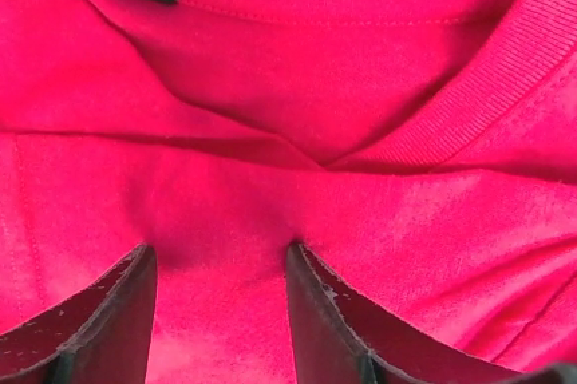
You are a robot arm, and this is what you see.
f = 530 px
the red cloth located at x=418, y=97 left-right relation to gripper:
right
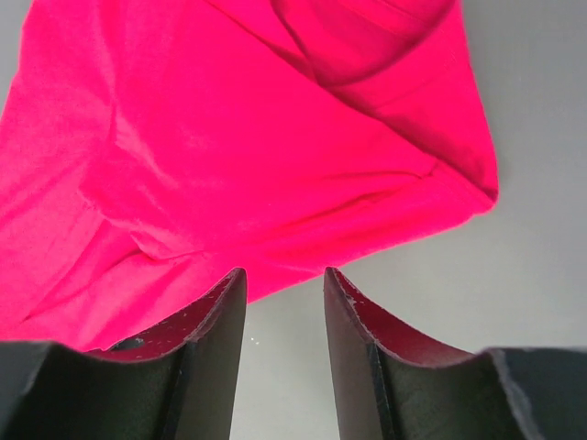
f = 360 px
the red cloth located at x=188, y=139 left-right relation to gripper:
left
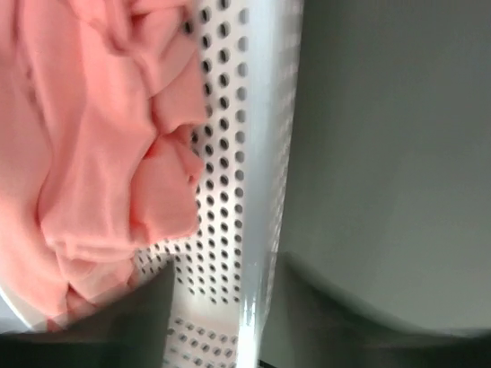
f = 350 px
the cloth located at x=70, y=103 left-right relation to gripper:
left
